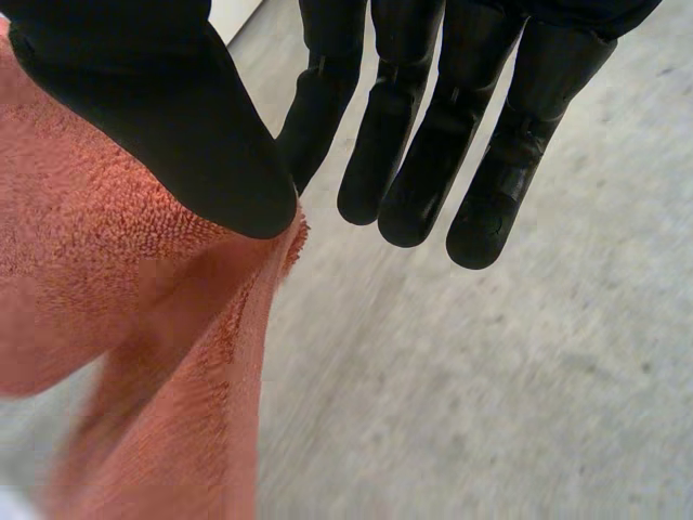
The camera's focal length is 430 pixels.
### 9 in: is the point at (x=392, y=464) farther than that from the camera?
yes

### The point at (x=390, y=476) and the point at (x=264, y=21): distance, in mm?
947

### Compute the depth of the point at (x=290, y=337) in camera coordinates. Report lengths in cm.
65.7

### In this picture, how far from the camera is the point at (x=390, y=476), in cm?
54.7

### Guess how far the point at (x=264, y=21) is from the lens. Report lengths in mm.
962

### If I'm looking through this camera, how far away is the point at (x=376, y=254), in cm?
67.6

